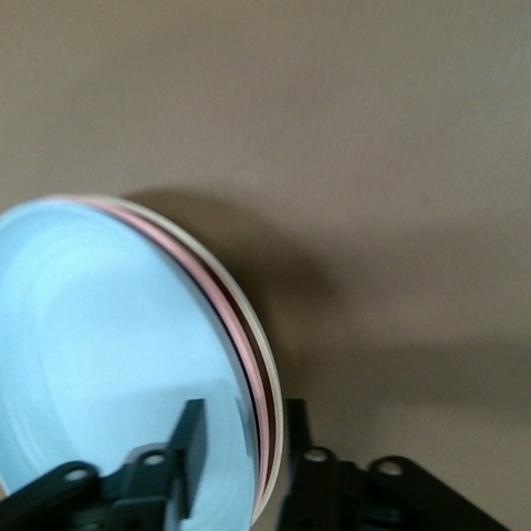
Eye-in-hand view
Given the gripper's current pointing direction, how far ahead of the fingertips is the blue plate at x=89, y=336? No need to be exact.
34 millimetres or so.
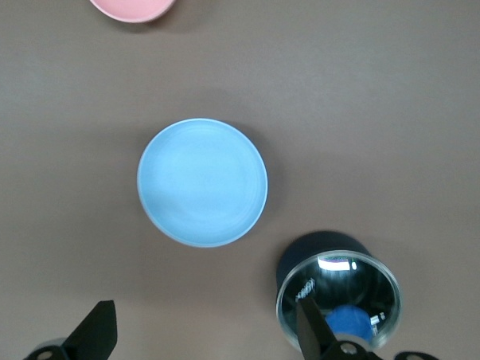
Given the gripper's current pointing direction, how far ahead of the fingertips is the pink plate at x=135, y=12? No need to be exact.
290 millimetres or so.
